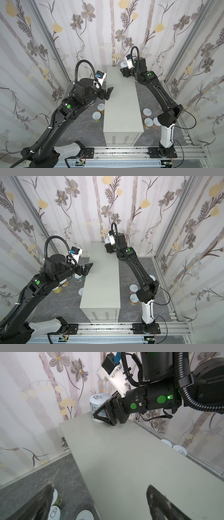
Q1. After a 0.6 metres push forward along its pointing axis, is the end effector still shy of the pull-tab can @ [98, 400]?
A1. No.

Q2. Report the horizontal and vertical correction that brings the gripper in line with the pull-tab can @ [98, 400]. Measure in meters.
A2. The offset is 0.000 metres left and 0.046 metres up.

